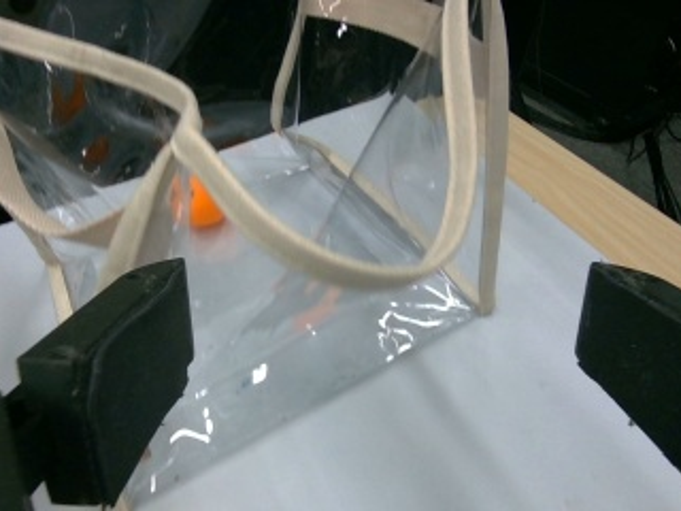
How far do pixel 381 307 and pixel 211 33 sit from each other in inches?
8.35

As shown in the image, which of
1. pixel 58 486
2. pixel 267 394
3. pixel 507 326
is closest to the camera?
pixel 58 486

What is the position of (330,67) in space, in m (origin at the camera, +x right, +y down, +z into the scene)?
(-0.008, -0.148, 0.363)

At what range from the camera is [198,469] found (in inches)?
9.86

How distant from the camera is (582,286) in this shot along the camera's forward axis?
1.030ft

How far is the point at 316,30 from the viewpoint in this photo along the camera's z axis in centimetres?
32.8

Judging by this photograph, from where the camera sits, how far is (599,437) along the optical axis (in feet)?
0.81

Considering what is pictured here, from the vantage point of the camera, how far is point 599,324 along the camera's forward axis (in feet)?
0.29

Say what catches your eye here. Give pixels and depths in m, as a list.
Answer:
- handle strap (322, 250): 0.115 m

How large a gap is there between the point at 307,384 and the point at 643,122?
5.029 feet

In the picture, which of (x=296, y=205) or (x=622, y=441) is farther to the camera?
(x=296, y=205)

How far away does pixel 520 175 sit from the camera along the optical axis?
423 mm

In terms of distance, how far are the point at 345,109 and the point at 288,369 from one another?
28.7 cm

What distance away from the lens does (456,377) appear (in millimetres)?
276

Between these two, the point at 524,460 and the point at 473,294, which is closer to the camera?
the point at 524,460

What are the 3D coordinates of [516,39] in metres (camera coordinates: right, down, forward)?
(0.512, -0.630, 1.336)

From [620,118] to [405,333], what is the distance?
1424 millimetres

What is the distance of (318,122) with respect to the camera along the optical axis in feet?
1.50
